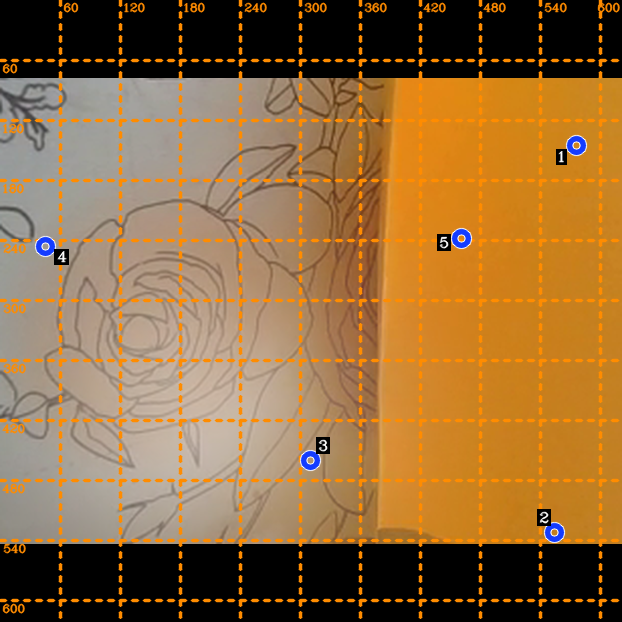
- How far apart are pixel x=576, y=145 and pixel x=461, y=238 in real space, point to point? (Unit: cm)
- 1.9 cm.
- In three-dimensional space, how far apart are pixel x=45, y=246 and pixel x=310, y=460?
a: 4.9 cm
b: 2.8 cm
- a: 4.9 cm
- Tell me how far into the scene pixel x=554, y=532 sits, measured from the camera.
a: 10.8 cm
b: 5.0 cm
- a: 10.8 cm
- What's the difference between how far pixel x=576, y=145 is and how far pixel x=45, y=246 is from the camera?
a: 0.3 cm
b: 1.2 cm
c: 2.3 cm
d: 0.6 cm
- c: 2.3 cm
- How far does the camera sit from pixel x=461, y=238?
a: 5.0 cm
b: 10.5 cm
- b: 10.5 cm
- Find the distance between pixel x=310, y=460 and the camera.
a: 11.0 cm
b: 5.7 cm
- a: 11.0 cm
